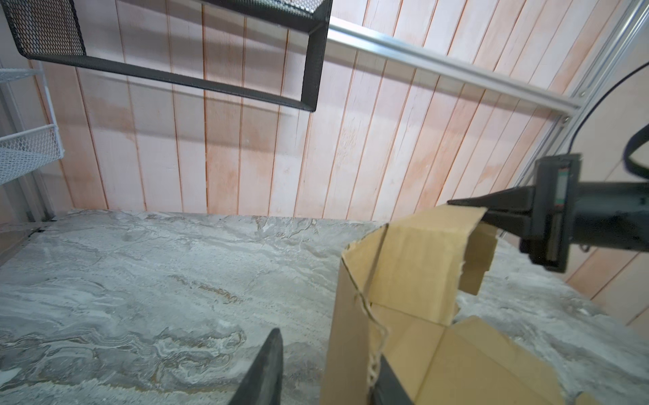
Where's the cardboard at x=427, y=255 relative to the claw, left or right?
Right
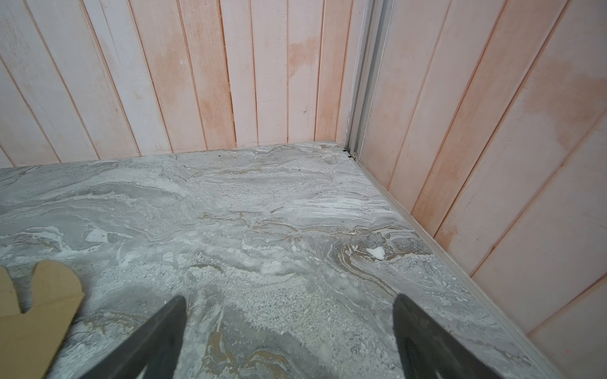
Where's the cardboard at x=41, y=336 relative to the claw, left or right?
Left
